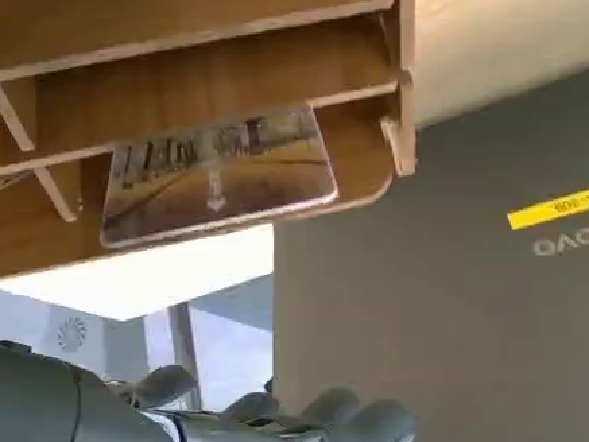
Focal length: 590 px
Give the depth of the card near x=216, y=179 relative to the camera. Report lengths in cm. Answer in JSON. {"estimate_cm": 14.5}
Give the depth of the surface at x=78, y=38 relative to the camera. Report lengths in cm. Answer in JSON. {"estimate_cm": 14.8}
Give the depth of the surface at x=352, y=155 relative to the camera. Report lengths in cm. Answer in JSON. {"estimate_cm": 19.5}
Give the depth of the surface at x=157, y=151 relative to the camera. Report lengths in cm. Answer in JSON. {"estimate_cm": 15.7}
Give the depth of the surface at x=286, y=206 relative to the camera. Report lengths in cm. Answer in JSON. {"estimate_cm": 13.5}
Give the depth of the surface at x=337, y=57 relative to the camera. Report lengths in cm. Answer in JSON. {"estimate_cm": 17.1}
